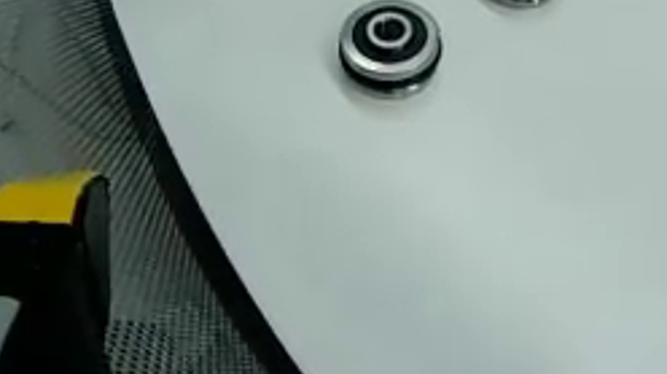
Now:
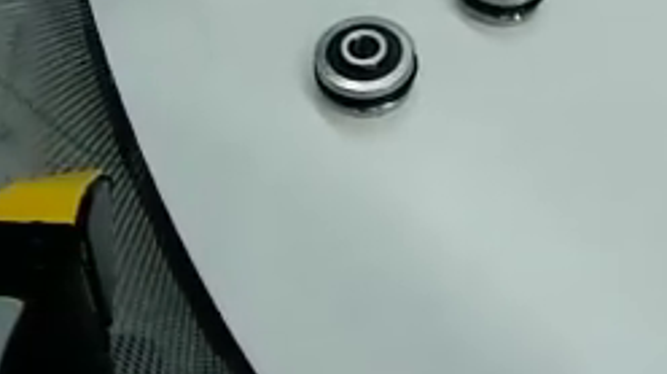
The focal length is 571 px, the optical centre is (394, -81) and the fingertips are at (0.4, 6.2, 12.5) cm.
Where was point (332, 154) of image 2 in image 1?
[356, 137]
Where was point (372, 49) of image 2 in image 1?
[397, 32]
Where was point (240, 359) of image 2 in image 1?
[272, 342]
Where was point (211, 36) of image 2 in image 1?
[231, 21]
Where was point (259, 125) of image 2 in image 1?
[285, 107]
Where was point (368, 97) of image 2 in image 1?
[393, 80]
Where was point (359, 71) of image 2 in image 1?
[384, 53]
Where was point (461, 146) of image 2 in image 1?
[480, 132]
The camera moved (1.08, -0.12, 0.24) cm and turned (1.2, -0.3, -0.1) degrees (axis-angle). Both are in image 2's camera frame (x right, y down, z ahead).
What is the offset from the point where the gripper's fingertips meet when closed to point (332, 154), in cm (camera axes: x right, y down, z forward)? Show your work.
Match in image 1: (356, 137)
Lens distortion: too large to triangulate
Depth ≈ 21.1 cm
Right of the camera ≈ -2.5 cm
Down from the camera ≈ 9.3 cm
Offset = (right, down, depth) - fingertips = (-2.5, 9.3, 21.1) - (0.4, 6.2, 12.5) = (-2.9, 3.1, 8.6) cm
Would the fingertips close on that exact spot? no
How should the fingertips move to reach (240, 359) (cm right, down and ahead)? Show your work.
Match in image 1: (272, 342)
Lens distortion: too large to triangulate
Depth ≈ 15.5 cm
Right of the camera ≈ -5.5 cm
Down from the camera ≈ 15.8 cm
Offset = (right, down, depth) - fingertips = (-5.5, 15.8, 15.5) - (0.4, 6.2, 12.5) = (-5.9, 9.6, 3.0) cm
Would the fingertips close on that exact spot? no
